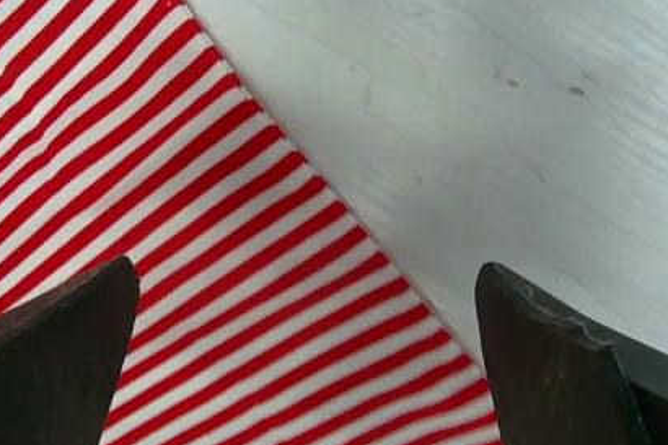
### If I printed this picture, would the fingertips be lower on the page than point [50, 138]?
Yes.

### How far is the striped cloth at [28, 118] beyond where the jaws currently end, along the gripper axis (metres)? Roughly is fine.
0.07 metres.

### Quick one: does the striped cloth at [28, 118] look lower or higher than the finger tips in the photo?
Higher.

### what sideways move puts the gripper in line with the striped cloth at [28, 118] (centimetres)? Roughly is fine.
Left by 9 centimetres.

